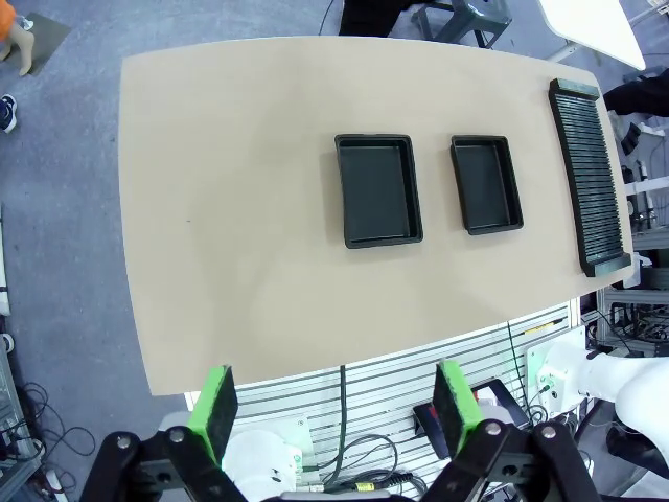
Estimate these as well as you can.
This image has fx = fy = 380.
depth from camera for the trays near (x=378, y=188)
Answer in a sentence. The trays near (x=378, y=188) sits 64.6 centimetres from the camera.
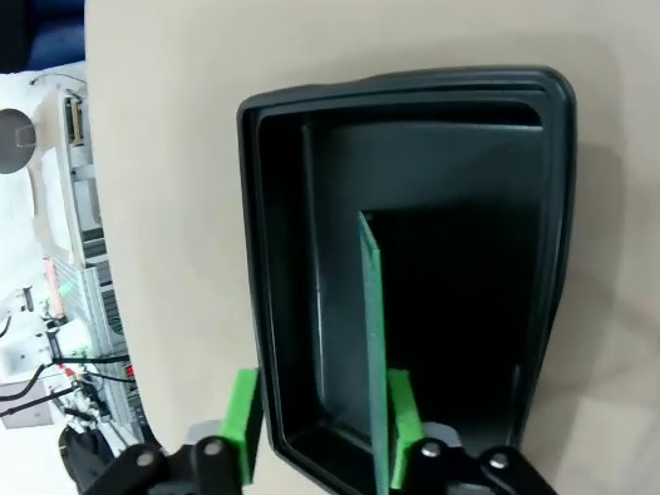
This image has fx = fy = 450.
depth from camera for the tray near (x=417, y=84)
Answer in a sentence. The tray near (x=417, y=84) sits 12.8 centimetres from the camera.
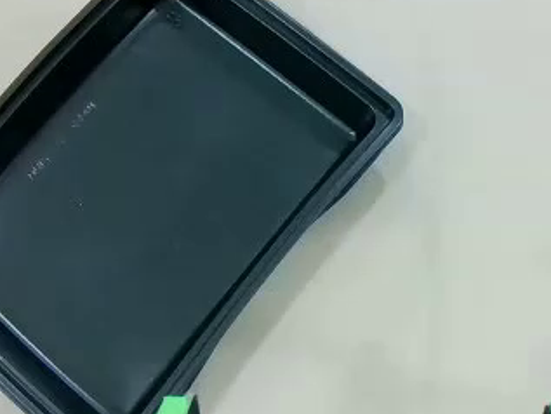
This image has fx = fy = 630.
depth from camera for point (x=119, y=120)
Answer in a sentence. Point (x=119, y=120) sits 27.3 centimetres from the camera.
